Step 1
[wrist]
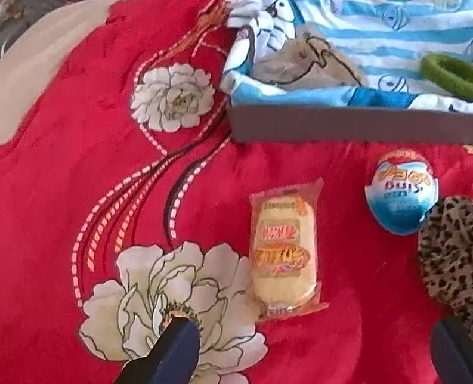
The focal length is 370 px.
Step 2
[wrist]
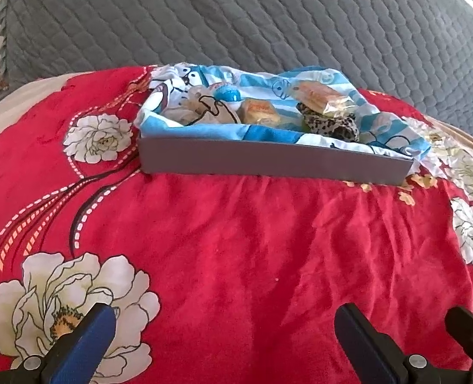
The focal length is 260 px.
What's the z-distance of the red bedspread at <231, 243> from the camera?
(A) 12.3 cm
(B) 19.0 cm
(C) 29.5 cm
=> B
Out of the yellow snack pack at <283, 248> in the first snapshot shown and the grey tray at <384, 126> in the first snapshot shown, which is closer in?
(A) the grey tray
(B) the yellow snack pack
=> B
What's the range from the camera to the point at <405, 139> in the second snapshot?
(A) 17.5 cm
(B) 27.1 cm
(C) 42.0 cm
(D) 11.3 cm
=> B
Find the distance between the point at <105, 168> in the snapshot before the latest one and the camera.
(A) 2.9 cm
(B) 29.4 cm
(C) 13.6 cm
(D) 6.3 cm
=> B
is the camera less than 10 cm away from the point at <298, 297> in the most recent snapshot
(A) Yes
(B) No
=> B
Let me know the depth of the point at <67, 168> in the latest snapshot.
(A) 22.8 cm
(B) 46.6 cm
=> A
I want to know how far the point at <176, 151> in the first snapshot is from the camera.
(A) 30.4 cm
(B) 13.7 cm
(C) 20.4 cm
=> A
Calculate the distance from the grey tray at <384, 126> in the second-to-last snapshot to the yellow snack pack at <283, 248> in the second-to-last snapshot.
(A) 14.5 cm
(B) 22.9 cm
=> A
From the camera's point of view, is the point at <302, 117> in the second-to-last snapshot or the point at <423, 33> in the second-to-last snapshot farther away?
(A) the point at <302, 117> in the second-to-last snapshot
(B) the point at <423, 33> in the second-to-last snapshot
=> B
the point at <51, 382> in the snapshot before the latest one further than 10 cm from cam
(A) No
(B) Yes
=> B
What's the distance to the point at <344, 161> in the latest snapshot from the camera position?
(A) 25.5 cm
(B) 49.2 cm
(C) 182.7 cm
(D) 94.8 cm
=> A
